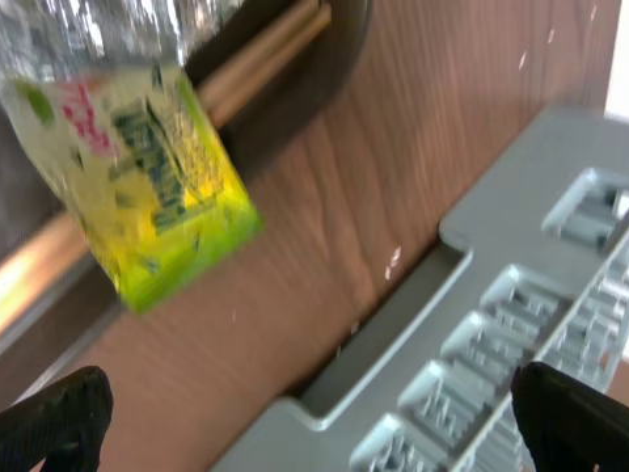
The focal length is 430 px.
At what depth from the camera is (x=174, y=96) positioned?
135mm

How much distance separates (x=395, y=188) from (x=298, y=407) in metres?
0.142

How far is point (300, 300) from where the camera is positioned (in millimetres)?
238

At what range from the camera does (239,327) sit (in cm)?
21.5

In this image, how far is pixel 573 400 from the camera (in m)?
0.075

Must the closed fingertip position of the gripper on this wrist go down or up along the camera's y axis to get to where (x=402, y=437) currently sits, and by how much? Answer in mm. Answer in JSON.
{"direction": "down", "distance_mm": 74}

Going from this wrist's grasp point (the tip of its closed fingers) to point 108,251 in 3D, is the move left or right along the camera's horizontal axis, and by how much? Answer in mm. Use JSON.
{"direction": "left", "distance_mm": 62}

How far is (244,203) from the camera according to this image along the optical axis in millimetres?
160

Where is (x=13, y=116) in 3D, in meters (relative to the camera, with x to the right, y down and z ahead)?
(-0.077, -0.031, 0.108)

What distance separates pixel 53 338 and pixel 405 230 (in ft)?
0.665

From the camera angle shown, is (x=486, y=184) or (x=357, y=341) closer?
(x=357, y=341)

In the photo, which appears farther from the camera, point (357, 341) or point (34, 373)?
point (357, 341)

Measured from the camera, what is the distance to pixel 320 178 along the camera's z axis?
210 mm

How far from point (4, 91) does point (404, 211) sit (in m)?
0.212

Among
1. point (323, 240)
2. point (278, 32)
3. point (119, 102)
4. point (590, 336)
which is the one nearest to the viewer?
point (119, 102)

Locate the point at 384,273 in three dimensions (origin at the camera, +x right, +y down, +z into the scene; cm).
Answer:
(4.6, 2.5, 28.3)

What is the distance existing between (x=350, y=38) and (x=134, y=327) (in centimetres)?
15.1

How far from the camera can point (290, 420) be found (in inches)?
9.77

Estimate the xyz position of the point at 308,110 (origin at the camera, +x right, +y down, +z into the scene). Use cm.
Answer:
(-0.3, -5.5, 18.9)

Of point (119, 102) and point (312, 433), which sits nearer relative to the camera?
point (119, 102)

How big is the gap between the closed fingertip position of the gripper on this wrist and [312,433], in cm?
16.4

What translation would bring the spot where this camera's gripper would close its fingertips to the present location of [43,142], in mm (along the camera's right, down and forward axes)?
(-72, -59, 18)

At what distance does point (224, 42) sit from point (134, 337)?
0.122 metres

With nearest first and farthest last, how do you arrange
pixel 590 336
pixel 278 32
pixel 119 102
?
pixel 119 102
pixel 278 32
pixel 590 336

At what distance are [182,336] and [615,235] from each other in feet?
0.844

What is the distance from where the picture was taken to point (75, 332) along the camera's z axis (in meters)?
0.159

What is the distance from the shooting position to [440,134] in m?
0.262
